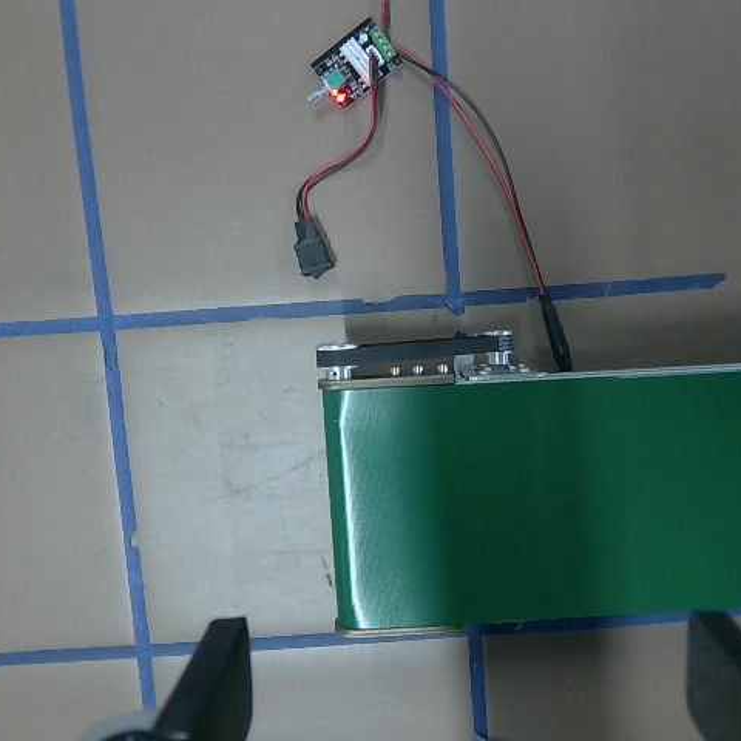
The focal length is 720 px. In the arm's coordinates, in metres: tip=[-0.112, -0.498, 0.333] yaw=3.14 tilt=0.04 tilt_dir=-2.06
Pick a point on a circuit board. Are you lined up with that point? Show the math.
Circuit board: pixel (343, 65)
Where the gripper would land: (424, 433)
Offset right in the picture ≈ -0.046 m
Offset up in the picture ≈ 0.233 m
Picture right, in the arm's axes = (cos(yaw), sin(yaw)) = (cos(3.14), sin(3.14)) = (-1.000, 0.002)
Picture up, in the arm's axes = (-sin(yaw), cos(yaw)) = (-0.002, -1.000)
Move = offset right × picture right + offset up × picture up = -0.046 × (-1.000, 0.002) + 0.233 × (-0.002, -1.000) = (0.046, -0.233) m
Target = tip + move = (-0.112, -0.498) + (0.046, -0.233) = (-0.066, -0.731) m
Distance to move = √(0.046² + (-0.233)²) = 0.237 m
Lined up (within 0.02 m)? 0.237 ≥ 0.02, so no
